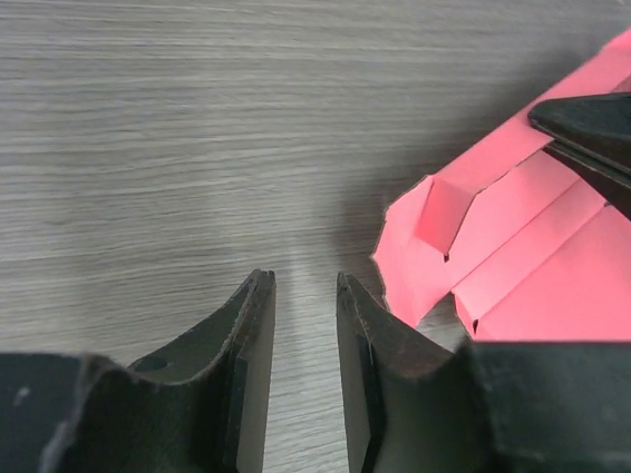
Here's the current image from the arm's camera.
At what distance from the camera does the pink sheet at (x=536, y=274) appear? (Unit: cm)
The pink sheet at (x=536, y=274) appears at a camera distance of 25.3 cm.
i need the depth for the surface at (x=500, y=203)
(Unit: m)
From where the picture was taken, the surface at (x=500, y=203) is about 0.231 m away.
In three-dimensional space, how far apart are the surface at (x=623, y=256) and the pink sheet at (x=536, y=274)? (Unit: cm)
Taking depth into account, the surface at (x=623, y=256) and the pink sheet at (x=536, y=274) are 6.1 cm apart.
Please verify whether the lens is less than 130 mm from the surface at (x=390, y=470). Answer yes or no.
yes
